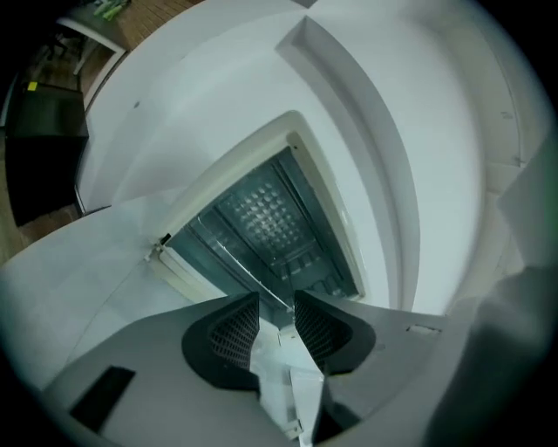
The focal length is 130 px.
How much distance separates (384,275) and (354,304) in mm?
1037

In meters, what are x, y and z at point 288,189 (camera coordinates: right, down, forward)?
(0.029, -0.100, 0.371)

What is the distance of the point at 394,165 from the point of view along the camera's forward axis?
45.8 centimetres

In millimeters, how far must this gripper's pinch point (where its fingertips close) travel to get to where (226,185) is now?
116

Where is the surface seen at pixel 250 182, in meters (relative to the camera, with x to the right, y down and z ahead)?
(-0.078, -0.121, 0.360)

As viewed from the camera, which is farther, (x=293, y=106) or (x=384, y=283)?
(x=384, y=283)

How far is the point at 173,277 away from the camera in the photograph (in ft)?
0.487

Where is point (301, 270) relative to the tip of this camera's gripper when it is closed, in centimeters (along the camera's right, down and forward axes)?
(6.6, 9.2, 29.7)

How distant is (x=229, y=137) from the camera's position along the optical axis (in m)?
0.458

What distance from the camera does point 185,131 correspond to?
42.6 cm

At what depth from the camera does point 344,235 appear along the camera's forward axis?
16.6cm

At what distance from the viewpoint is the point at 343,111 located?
44.5cm

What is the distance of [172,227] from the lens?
14.2cm

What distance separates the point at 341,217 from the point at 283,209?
25.8 cm

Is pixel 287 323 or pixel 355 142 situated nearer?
pixel 287 323

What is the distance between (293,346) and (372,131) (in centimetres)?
90.1

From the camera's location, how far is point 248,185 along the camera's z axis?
14.32 inches

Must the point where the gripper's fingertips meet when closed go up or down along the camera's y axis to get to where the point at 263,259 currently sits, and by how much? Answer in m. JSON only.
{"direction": "down", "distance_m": 0.073}

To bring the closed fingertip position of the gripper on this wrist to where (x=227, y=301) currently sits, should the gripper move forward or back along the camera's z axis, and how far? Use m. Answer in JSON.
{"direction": "back", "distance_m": 0.033}

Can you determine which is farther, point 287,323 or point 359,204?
point 359,204

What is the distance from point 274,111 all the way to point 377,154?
0.519 meters

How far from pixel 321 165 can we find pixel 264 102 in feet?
1.769

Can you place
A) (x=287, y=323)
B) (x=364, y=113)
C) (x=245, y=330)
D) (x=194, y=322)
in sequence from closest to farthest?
(x=194, y=322), (x=245, y=330), (x=287, y=323), (x=364, y=113)

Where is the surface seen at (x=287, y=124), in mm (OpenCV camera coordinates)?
(9, -95, 108)

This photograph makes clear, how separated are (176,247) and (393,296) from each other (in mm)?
1501

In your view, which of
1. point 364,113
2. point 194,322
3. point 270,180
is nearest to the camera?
point 194,322

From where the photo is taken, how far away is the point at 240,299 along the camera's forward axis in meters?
0.082
